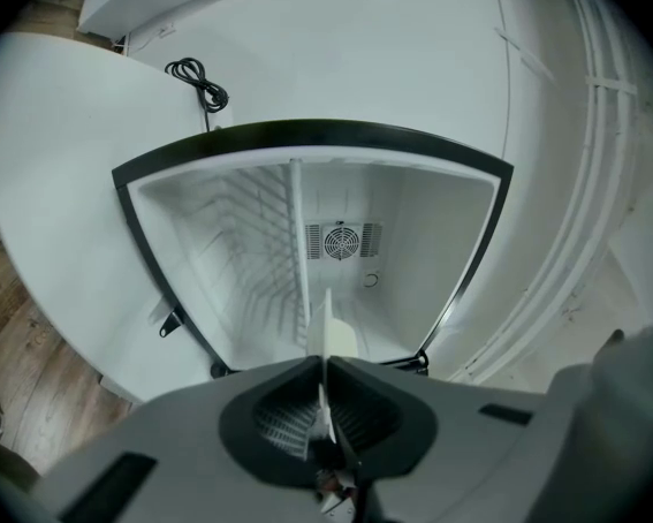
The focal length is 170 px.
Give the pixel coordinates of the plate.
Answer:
(328, 328)

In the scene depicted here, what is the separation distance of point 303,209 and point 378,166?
0.583 ft

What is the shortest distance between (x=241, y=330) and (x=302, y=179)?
361 millimetres

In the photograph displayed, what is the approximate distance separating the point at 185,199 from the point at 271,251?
0.220 m

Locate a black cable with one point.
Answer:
(197, 84)

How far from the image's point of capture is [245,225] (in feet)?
1.172

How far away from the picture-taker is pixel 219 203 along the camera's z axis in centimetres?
30.0

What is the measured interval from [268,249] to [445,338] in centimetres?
222.1

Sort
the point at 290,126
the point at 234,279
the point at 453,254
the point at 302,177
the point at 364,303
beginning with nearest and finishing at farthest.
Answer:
the point at 290,126, the point at 453,254, the point at 302,177, the point at 234,279, the point at 364,303

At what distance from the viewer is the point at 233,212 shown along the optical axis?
33.7 centimetres

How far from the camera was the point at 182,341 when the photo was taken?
232 mm

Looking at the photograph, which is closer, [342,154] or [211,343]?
[342,154]

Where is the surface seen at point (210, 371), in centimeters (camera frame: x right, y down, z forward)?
(-25.1, 23.4, 29.1)

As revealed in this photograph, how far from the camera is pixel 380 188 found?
348mm

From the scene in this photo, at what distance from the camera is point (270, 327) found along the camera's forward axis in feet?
1.297

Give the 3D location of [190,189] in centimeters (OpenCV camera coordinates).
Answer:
(-20.3, -11.1, 21.3)

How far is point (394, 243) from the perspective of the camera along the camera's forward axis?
0.411m

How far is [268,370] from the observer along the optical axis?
0.079 m

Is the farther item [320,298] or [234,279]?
[320,298]
